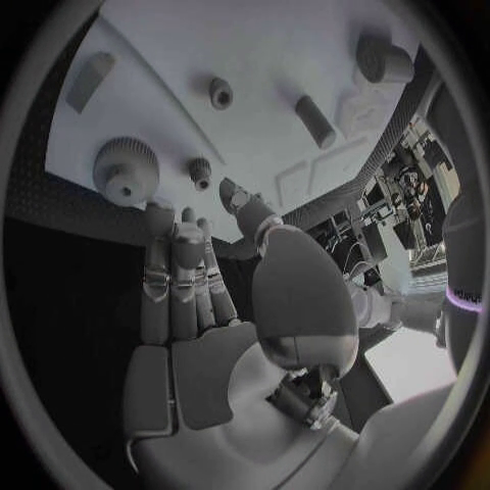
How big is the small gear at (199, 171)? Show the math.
Physical span ≈ 2.7 cm
Endpoints: (199, 157), (199, 190)
Span in the image = 190 - 157 = 33 px
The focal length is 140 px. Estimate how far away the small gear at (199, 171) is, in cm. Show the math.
Distance = focal length · physical span / span in the image = 140 · 2.7 / 33 = 11.5 cm
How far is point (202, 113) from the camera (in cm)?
7.3
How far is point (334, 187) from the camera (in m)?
0.28
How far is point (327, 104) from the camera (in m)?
0.09
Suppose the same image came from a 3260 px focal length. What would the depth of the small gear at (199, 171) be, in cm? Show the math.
Distance = focal length · physical span / span in the image = 3260 · 2.7 / 33 = 266.7 cm
